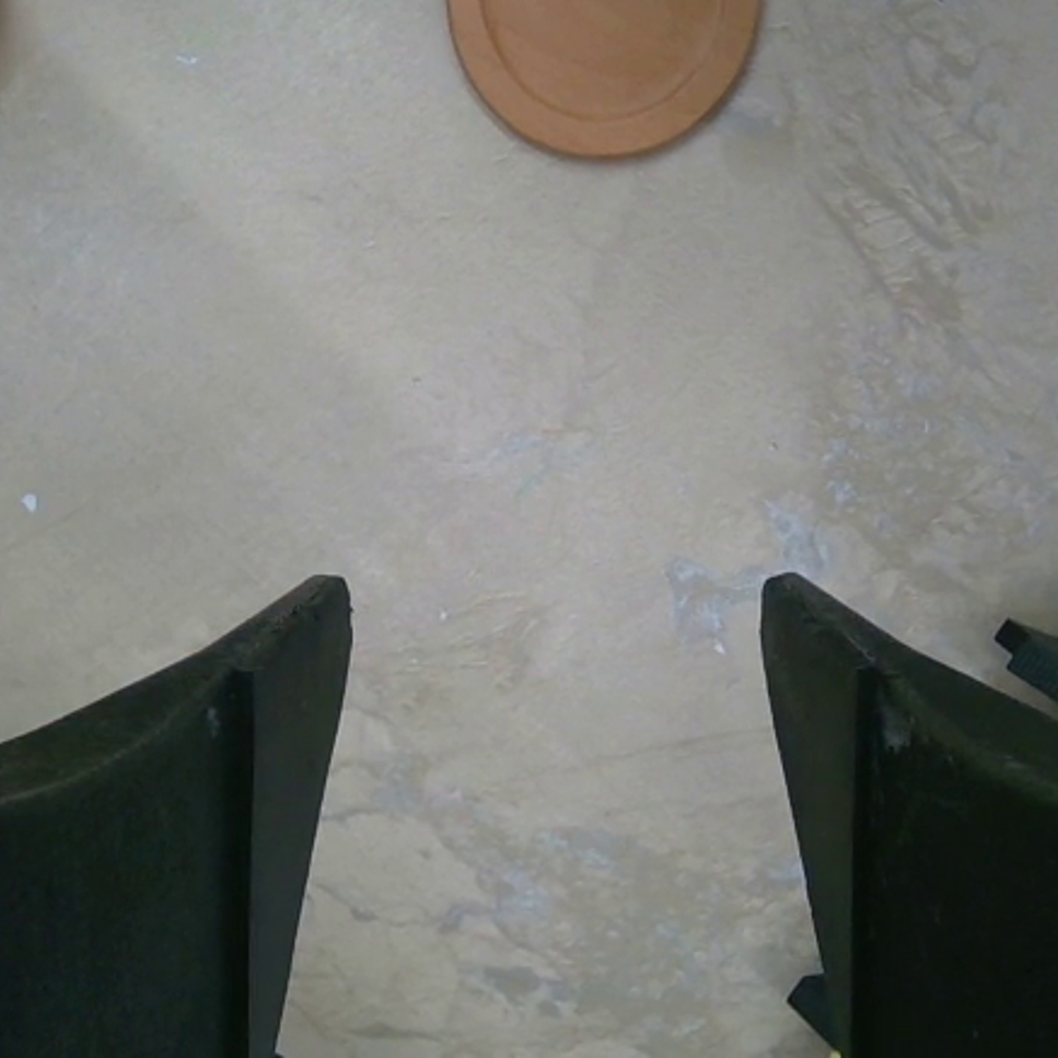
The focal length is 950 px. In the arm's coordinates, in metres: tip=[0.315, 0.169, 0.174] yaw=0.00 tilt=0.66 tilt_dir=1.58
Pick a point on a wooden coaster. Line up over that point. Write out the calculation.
Wooden coaster: pixel (602, 13)
Spot straight below the gripper: (563, 424)
Error right in the image ≈ 0.013 m
Error up in the image ≈ 0.121 m
Image right, in the arm's axes = (cos(yaw), sin(yaw)) = (cos(0.00), sin(0.00)) = (1.000, 0.000)
Image up, in the arm's axes = (-sin(yaw), cos(yaw)) = (0.000, 1.000)
Move = error right * image right + error up * image up = 0.013 * (1.000, 0.000) + 0.121 * (0.000, 1.000) = (0.013, 0.121) m
New position = tip + move = (0.315, 0.169) + (0.013, 0.121) = (0.328, 0.290) m
Length of the move = sqrt(0.013^2 + 0.121^2) = 0.122 m
Lined up already (within 0.02 m)? 0.122 >= 0.02, so no
